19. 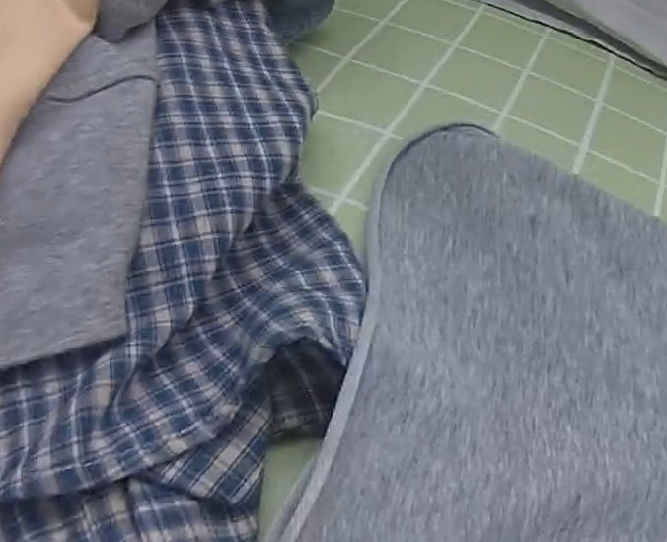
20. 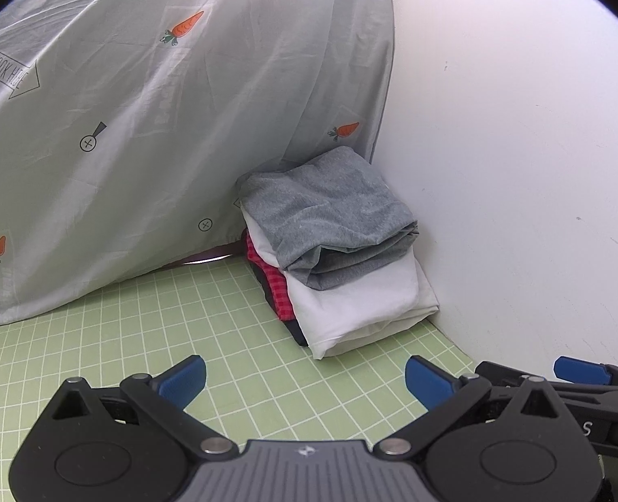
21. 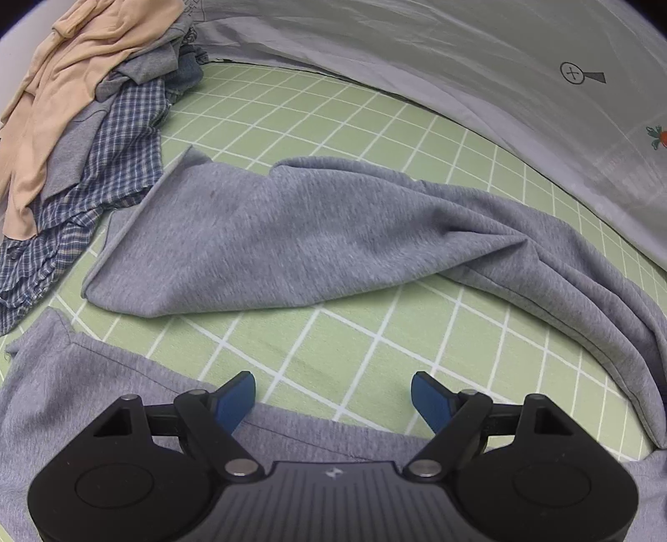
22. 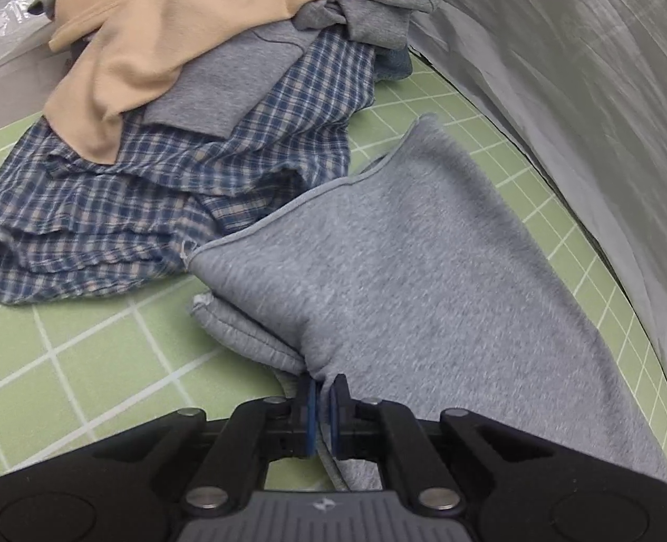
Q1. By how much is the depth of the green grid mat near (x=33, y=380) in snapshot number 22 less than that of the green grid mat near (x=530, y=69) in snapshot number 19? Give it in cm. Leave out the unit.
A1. 22.2

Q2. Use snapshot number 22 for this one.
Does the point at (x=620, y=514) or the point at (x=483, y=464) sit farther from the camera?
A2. point at (x=483, y=464)

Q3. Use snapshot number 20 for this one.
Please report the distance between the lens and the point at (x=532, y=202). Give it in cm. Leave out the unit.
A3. 32.2

